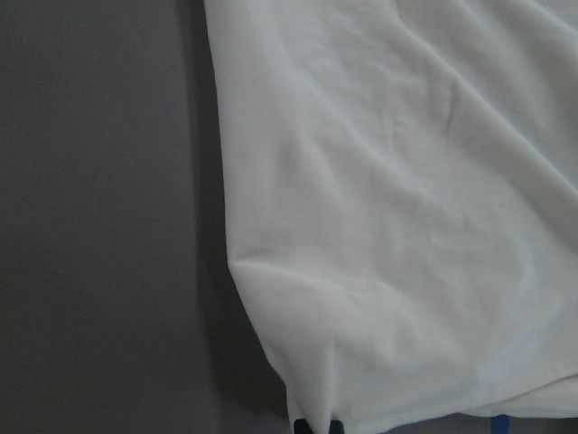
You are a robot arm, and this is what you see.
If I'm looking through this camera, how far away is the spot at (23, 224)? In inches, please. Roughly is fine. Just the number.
6

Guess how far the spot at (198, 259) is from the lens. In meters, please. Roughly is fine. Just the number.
0.17

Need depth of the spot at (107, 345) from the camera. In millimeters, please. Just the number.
155

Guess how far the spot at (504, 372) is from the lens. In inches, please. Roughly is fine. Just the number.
7

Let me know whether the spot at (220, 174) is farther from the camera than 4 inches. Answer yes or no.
yes

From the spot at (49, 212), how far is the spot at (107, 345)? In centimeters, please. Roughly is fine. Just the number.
5

